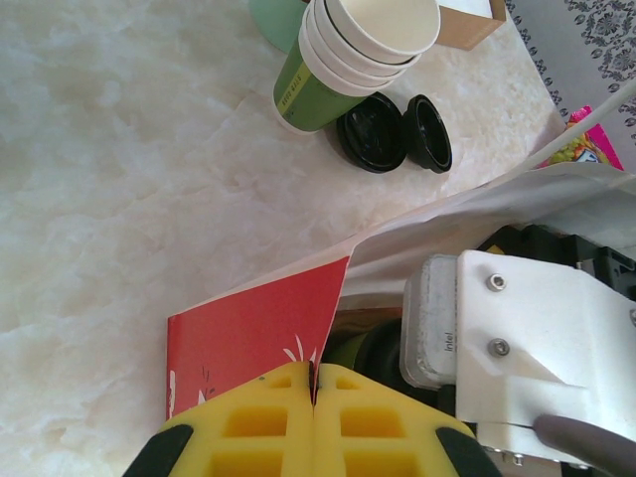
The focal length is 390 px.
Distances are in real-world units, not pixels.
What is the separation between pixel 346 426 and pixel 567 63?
77.8cm

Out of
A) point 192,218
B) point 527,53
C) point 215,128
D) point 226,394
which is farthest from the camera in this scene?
point 527,53

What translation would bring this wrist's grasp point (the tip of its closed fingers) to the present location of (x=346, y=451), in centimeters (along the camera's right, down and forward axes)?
(0.4, -0.3, -3.6)

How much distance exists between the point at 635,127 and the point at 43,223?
2.591 ft

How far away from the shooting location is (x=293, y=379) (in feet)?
0.271

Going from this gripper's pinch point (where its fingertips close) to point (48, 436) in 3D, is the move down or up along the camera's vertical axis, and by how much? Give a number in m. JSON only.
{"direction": "down", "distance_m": 0.098}

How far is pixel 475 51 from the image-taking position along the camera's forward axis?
0.546 meters

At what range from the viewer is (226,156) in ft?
1.170

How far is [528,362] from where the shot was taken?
108 millimetres

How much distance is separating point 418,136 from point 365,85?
0.424 feet

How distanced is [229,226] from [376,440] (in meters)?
0.299

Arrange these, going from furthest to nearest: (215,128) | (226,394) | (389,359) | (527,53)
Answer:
(527,53), (215,128), (389,359), (226,394)

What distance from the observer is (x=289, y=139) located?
389mm

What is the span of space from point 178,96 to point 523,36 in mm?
629

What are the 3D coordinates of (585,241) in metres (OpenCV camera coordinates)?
(0.120, 0.000, 0.170)

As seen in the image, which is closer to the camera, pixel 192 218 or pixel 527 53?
pixel 192 218

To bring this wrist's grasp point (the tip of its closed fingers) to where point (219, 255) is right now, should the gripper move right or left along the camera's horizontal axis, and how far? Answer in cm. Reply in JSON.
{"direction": "left", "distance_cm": 8.0}

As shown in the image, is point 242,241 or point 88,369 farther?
point 242,241

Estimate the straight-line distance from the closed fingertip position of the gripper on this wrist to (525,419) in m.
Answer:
0.055

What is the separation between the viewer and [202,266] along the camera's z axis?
328 mm

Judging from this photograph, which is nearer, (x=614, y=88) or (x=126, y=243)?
(x=126, y=243)

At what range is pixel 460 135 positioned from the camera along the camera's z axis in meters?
0.497

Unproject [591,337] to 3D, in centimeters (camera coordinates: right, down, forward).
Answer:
(8.4, 2.9, 11.6)

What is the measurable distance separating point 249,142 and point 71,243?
174mm

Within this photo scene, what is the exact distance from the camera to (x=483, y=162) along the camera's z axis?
0.505 meters

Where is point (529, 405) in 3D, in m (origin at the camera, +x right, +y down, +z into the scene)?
(0.056, 0.042, 0.100)

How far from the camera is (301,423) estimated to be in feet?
0.214
